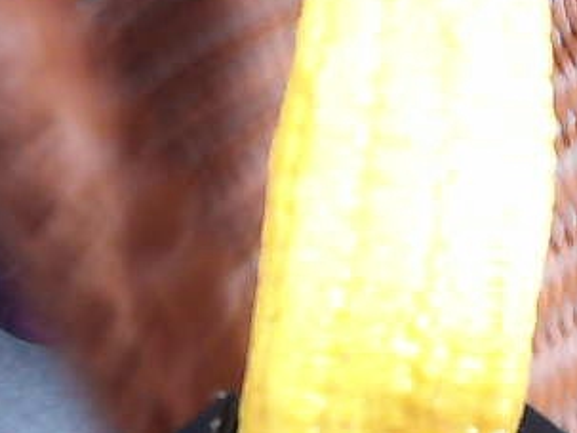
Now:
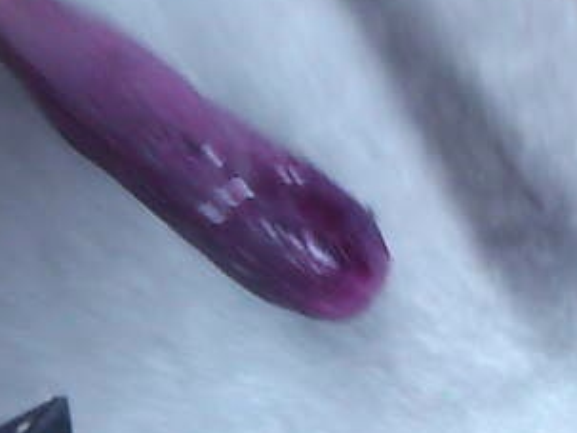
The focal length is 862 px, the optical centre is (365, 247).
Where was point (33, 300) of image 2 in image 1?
out of view
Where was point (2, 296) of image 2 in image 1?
out of view
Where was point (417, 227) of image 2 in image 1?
hidden
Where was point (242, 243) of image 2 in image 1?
out of view
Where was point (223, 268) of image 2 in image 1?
out of view
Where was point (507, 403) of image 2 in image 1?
out of view
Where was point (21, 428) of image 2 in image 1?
on the gripper
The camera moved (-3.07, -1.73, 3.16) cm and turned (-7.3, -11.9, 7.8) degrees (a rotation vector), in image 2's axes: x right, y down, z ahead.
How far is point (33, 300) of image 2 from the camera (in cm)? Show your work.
Match in image 1: out of view, so can't triangulate
Estimated depth ≈ 25.9 cm
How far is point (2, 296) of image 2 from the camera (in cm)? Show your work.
Match in image 1: out of view, so can't triangulate
Estimated depth ≈ 25.7 cm
